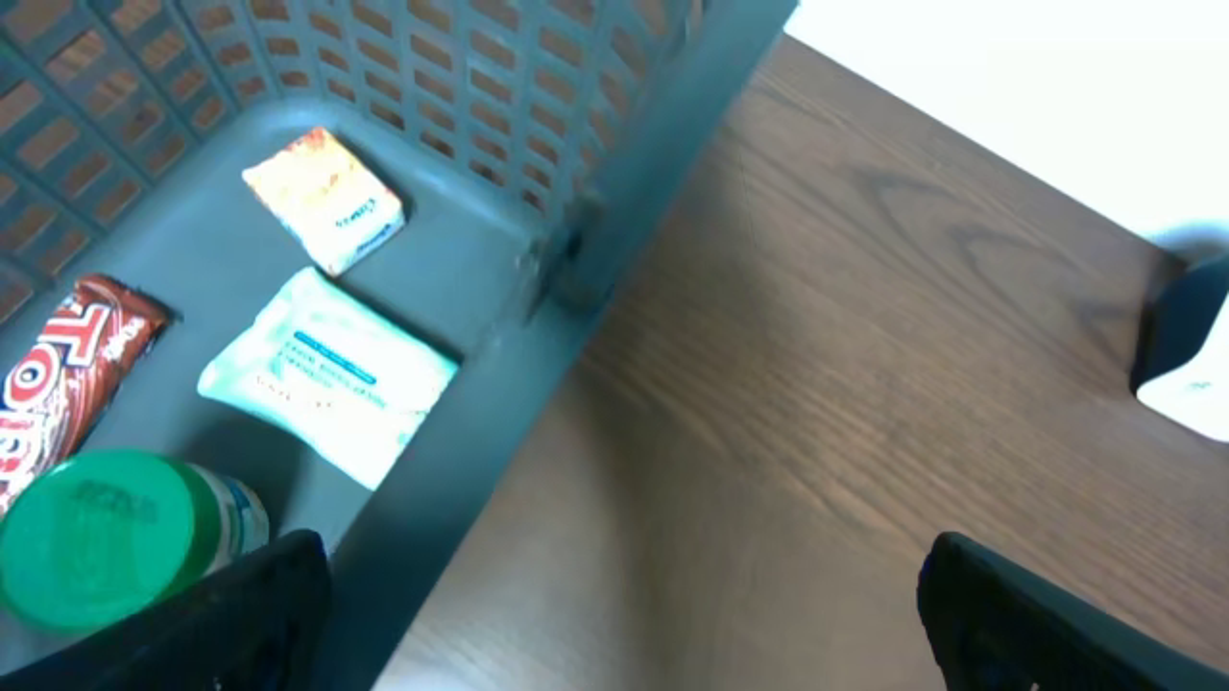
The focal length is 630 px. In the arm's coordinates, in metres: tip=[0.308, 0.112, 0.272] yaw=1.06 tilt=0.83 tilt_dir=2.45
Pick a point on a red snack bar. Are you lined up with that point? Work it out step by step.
Red snack bar: at (104, 325)
Where the gripper would land if it went straight down: (521, 572)
Gap right in the image ≈ -0.219 m
Gap up in the image ≈ 0.115 m
Image right, in the arm's axes = (cos(yaw), sin(yaw)) = (cos(1.06), sin(1.06)) = (0.489, 0.872)
Image up, in the arm's axes = (-sin(yaw), cos(yaw)) = (-0.872, 0.489)
Move = gap right × image right + gap up × image up = -0.219 × (0.489, 0.872) + 0.115 × (-0.872, 0.489) = (-0.207, -0.135) m
Goal = tip + move = (0.308, 0.112) + (-0.207, -0.135) = (0.101, -0.023) m
Length of the move = √((-0.207)² + (-0.135)²) = 0.247 m
Lined up (within 0.02 m)? 0.247 ≥ 0.02, so no
